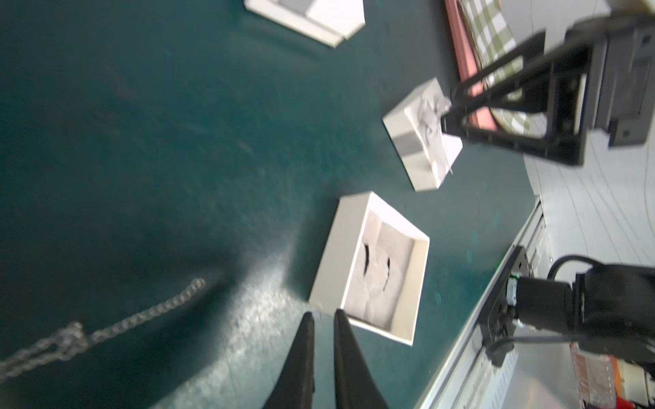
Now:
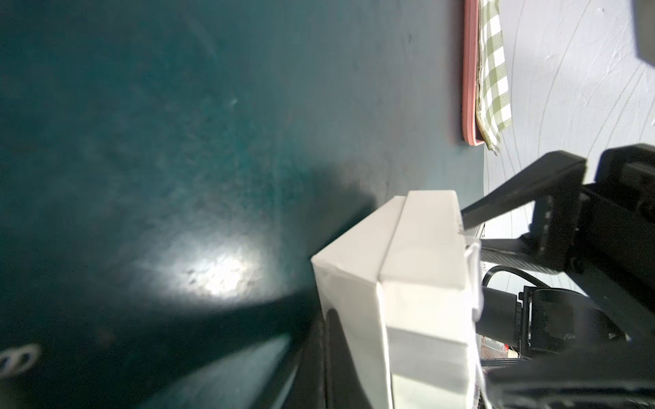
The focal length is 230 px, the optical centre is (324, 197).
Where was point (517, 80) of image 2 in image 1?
hidden
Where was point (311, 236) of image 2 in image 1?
[318, 237]
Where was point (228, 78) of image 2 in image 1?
[260, 165]
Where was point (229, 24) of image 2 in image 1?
[257, 141]
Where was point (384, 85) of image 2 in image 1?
[363, 129]
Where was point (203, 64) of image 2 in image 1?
[249, 163]
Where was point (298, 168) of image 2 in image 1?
[303, 200]
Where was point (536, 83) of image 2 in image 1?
hidden
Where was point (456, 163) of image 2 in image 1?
[471, 162]
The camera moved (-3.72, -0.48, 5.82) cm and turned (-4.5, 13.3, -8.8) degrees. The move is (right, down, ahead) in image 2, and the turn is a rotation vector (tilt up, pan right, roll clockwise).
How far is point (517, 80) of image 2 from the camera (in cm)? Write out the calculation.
Match in image 1: hidden, so can't triangulate
Depth ≈ 46.4 cm
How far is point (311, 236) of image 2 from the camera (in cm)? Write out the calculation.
Match in image 1: (318, 237)
Lens distortion: small
With the camera's turn undone = (318, 237) rotated by (4.5, -13.3, 8.8) degrees = (259, 214)
Shift in x = 259 - 311 = -52 px
Pixels from centre = 259 - 324 = -65 px
Depth = (focal length · move right - pixels from centre · move ahead) / shift = (230 · (-3.72) - (-65) · 5.82) / (-52) = (-855.6 - (-378.3)) / (-52) = -477.3 / (-52) = 9.2 cm
